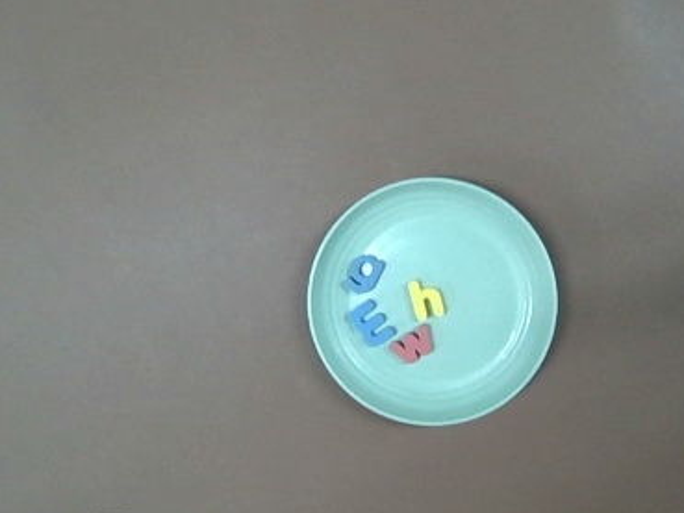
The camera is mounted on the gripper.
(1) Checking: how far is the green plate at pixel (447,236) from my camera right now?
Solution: 58.9 cm
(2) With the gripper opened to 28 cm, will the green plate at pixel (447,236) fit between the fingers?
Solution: yes
